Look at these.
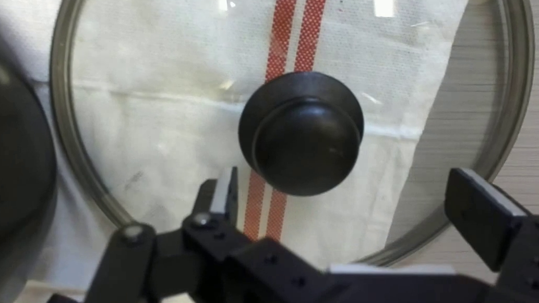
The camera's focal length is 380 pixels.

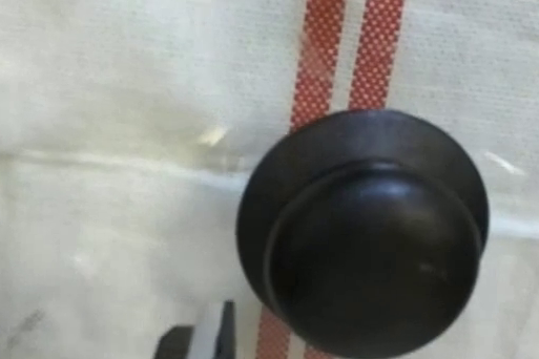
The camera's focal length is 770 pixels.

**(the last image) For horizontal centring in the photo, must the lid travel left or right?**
right

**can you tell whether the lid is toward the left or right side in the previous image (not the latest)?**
left

